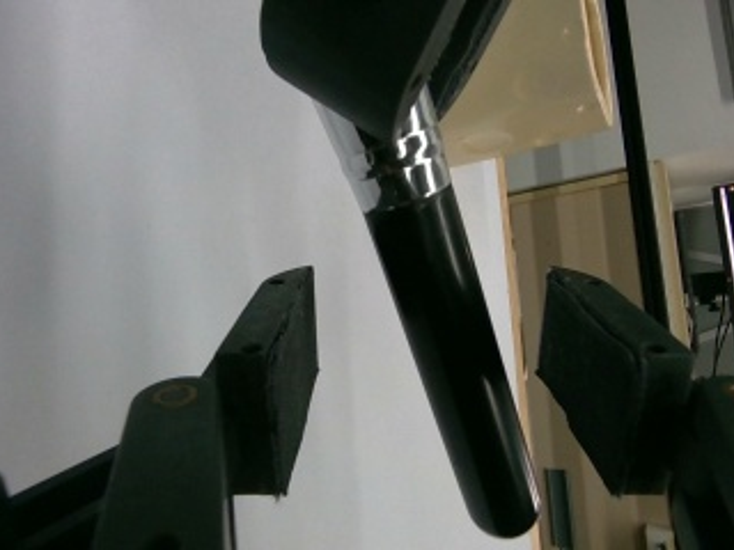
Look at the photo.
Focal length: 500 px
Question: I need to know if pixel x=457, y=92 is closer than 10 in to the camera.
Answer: yes

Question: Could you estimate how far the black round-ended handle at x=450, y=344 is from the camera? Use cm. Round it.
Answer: 10

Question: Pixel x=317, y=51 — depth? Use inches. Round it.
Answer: 3

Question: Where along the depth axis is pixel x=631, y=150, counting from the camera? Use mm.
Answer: 1034

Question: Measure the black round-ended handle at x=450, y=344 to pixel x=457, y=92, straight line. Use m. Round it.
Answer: 0.05

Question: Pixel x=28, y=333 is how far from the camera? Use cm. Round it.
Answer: 12

